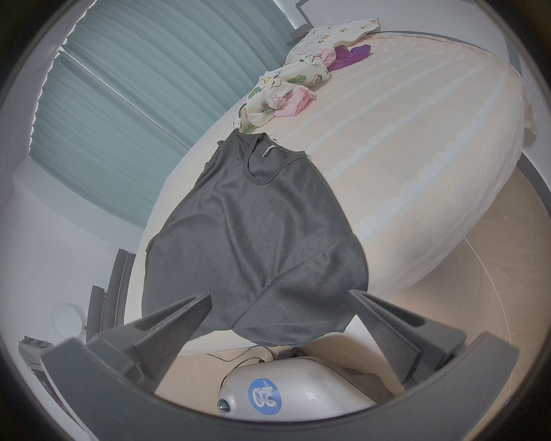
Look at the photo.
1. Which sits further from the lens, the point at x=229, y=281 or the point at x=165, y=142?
The point at x=165, y=142 is the more distant one.
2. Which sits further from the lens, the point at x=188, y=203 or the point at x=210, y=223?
The point at x=188, y=203 is the more distant one.
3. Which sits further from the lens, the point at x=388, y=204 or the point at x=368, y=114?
The point at x=368, y=114 is the more distant one.
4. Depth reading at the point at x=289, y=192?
Around 185mm.
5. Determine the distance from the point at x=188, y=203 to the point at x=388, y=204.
It comes to 446mm.
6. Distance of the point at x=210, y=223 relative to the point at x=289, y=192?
About 172mm, straight-line.
